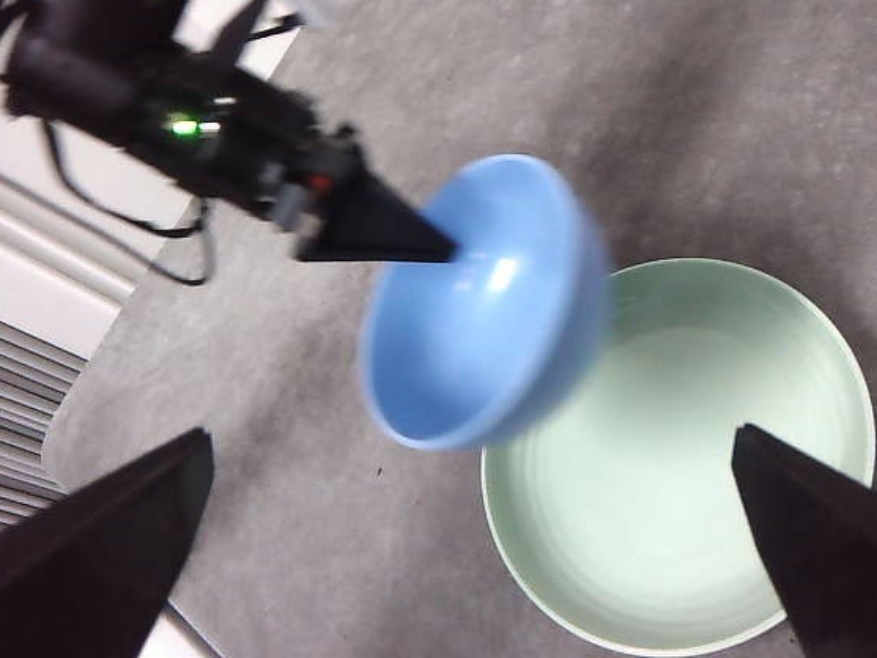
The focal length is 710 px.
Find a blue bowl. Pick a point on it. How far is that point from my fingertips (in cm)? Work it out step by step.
Where the fingertips would meet: pixel (478, 448), depth ≈ 12.3 cm
Blue bowl: pixel (479, 342), depth ≈ 37.2 cm
Forward = object depth - fingertip depth = 37.2 - 12.3 = 24.9 cm
Right of the fingertips ≈ 0.3 cm
Down from the fingertips ≈ 0.4 cm
Distance = sqrt(forward^2 + right^2 + down^2) = sqrt(24.9^2 + 0.3^2 + 0.4^2) = 24.9 cm
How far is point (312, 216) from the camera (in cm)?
33.5
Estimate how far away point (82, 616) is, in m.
0.089
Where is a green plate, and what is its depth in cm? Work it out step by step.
Location: (619, 523)
Edge pixels: (566, 626), (806, 299)
Size in the image = sqrt((806 - 566)^2 + (626 - 299)^2) = 406 px
Physical size ≈ 19.2 cm
Distance = focal length * physical size / size in the image = 710 * 19.2 / 406 = 33.6 cm
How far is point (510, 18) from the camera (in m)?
0.654
